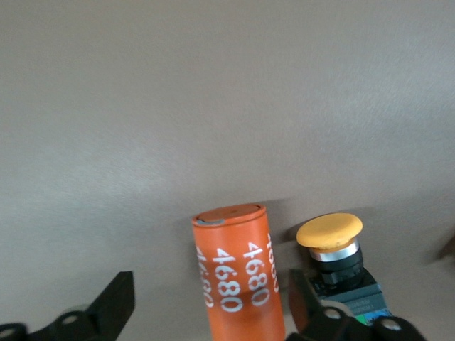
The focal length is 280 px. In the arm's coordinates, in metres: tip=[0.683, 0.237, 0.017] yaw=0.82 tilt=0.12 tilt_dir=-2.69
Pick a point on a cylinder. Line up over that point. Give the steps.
Cylinder: at (238, 277)
Where the gripper would land: (212, 277)
Offset right in the picture ≈ 0.017 m
Offset up in the picture ≈ 0.006 m
Picture right, in the arm's axes = (cos(yaw), sin(yaw)) = (cos(0.82), sin(0.82)) = (0.682, 0.731)
Picture up, in the arm's axes = (-sin(yaw), cos(yaw)) = (-0.731, 0.682)
Move = offset right × picture right + offset up × picture up = 0.017 × (0.682, 0.731) + 0.006 × (-0.731, 0.682) = (0.007, 0.017) m
New position = tip + move = (0.683, 0.237) + (0.007, 0.017) = (0.690, 0.254) m
Distance to move = √(0.007² + 0.017²) = 0.018 m
Lined up to begin with (within 0.02 m)? 0.018 < 0.02, so yes
